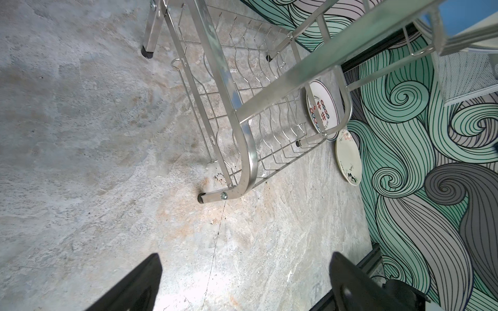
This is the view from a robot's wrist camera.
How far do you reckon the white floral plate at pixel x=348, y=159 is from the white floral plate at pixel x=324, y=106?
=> 21.4 centimetres
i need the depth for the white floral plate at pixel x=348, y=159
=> 66.4 centimetres
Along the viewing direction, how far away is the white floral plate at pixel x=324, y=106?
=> 62.3 centimetres
